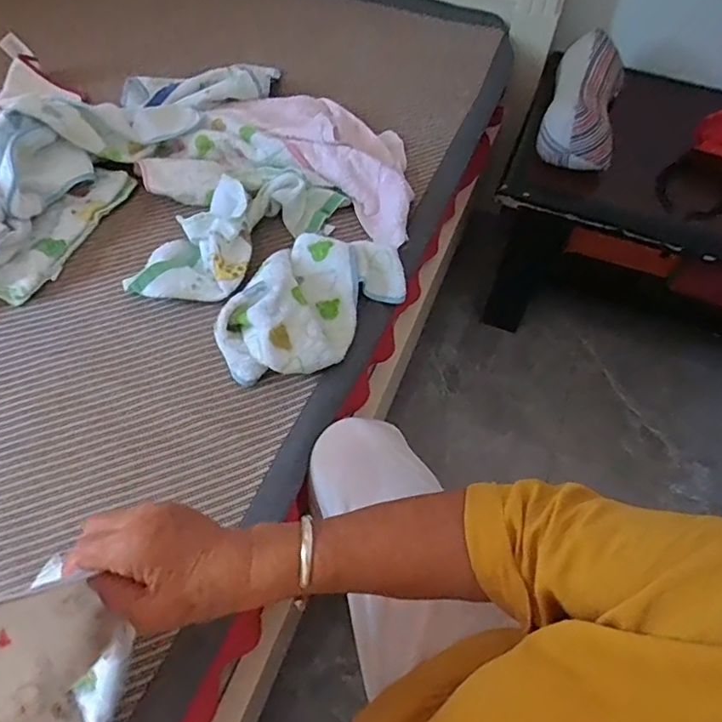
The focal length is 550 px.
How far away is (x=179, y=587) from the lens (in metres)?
0.339

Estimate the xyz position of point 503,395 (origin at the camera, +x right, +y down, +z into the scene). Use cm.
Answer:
(29.2, 7.0, 113.2)

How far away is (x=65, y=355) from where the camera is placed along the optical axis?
0.656 m

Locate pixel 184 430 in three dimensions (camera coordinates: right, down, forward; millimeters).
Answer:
(-193, 76, 605)

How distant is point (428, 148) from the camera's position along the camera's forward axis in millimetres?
873

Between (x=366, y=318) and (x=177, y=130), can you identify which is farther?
(x=177, y=130)

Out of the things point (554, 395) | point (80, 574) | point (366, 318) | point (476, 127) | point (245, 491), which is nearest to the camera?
point (80, 574)

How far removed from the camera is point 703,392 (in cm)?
127.2

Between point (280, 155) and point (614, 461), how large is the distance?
856mm

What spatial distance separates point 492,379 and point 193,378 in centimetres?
67.8

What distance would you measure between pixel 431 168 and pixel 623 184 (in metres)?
0.305

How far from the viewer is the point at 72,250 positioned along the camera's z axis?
0.748m

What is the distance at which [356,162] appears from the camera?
0.783m

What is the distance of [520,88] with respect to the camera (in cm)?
112.7

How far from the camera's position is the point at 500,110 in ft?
3.749

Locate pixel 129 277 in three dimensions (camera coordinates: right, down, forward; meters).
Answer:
(-0.294, -0.106, 0.703)

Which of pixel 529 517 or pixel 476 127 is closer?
pixel 529 517

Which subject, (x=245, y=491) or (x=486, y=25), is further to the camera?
(x=486, y=25)

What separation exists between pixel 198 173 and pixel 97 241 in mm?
172

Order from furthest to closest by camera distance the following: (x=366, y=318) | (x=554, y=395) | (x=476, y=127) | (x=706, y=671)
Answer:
(x=554, y=395) > (x=476, y=127) > (x=366, y=318) > (x=706, y=671)

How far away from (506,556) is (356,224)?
0.541 meters

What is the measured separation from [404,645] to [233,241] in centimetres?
49.2

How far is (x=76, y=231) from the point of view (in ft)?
2.464
